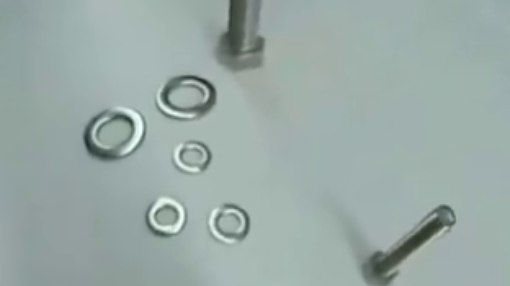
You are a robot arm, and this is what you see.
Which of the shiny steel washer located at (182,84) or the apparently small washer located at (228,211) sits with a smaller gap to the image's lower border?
The apparently small washer.
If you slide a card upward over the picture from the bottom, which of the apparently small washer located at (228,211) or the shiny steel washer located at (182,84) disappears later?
The shiny steel washer.
